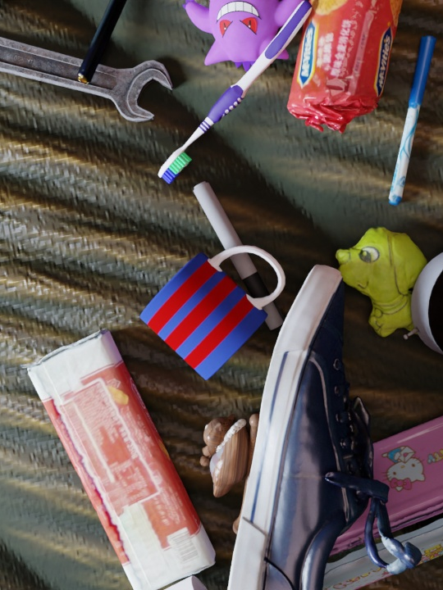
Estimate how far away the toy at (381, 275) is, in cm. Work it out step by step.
Endpoints: (359, 239), (413, 328)
Physical span ≈ 8.7 cm
Apparent span = √((413 - 359)² + (328 - 239)²) = 104 px
Focal length ≈ 750 px
Distance = focal length · physical span / apparent span = 750 · 8.7 / 104 = 62.7 cm
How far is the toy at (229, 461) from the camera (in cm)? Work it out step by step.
Endpoints: (229, 415), (219, 497)
Physical span ≈ 7.0 cm
Apparent span = √((229 - 219)² + (497 - 415)²) = 83 px
Distance = focal length · physical span / apparent span = 750 · 7.0 / 83 = 63.3 cm
